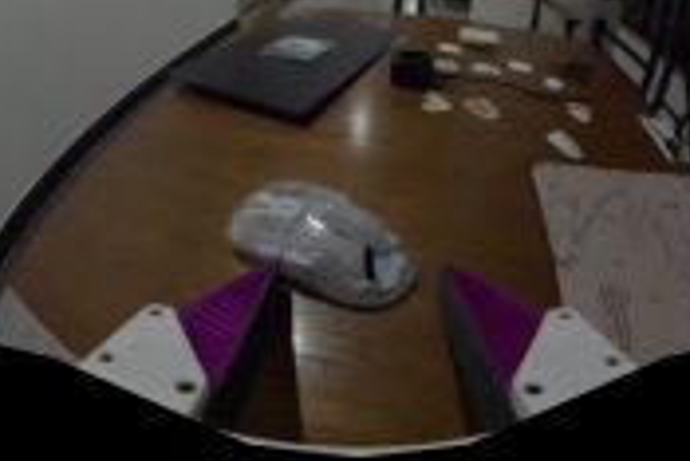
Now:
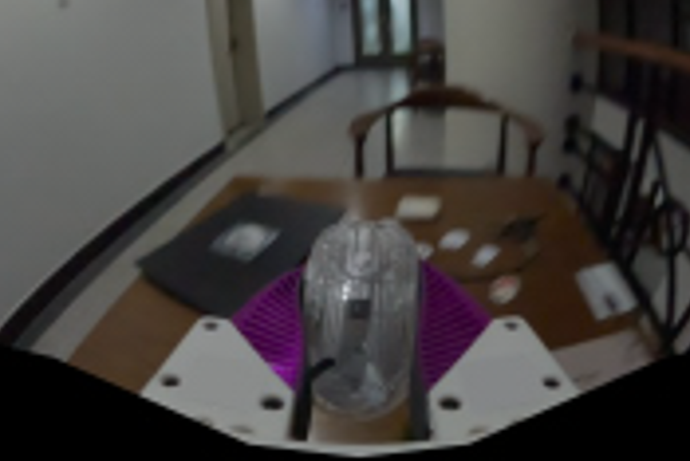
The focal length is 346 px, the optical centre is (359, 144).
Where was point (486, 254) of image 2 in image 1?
[554, 82]
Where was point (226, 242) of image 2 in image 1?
[278, 47]
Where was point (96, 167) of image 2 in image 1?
[107, 43]
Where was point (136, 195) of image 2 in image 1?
[146, 70]
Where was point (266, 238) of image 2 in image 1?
[323, 45]
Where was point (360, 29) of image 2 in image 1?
out of view
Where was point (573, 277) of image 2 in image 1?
[638, 120]
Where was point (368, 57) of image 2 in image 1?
out of view
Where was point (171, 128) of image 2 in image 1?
[186, 3]
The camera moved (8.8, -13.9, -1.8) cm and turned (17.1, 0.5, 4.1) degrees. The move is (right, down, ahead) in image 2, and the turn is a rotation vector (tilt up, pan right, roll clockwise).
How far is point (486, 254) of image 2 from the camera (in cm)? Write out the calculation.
Match in image 1: (554, 82)
Lens distortion: too large to triangulate
Depth ≈ 46.9 cm
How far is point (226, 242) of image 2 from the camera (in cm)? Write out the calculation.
Match in image 1: (278, 47)
Lens distortion: too large to triangulate
Depth ≈ 50.8 cm
